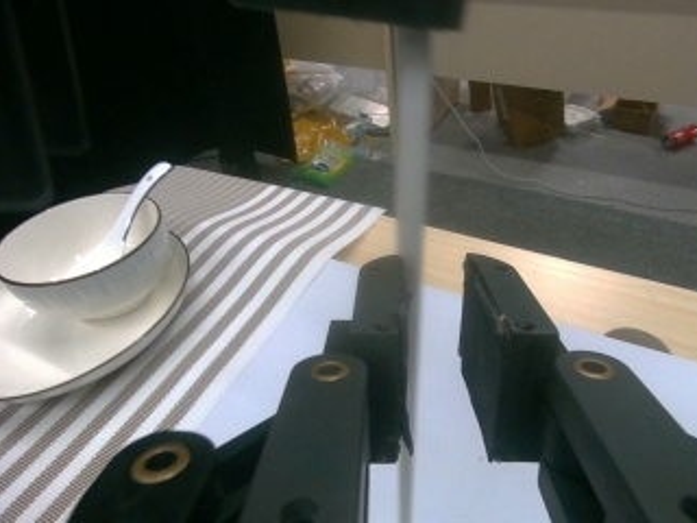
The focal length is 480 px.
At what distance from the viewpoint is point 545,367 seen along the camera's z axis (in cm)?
7.4

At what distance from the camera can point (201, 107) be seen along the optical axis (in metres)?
1.48

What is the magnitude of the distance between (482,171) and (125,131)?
1.15 metres

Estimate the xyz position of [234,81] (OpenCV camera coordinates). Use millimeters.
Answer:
(-337, -537, 1445)

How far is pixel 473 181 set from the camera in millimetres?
1656

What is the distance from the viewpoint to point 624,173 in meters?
1.60

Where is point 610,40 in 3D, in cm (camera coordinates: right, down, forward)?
(72.4, -61.2, 124.1)

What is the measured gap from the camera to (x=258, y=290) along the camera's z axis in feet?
1.31

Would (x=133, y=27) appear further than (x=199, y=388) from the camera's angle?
Yes

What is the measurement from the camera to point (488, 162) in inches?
68.69

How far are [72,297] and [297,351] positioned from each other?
0.15 m

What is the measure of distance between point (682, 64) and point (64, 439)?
1.53 m

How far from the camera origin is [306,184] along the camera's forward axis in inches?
68.55

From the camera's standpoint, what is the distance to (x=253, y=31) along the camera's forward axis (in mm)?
1320

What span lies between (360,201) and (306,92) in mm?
907

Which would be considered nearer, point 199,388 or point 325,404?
point 325,404

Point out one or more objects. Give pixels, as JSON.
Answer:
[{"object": "stick", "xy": [410, 164]}]
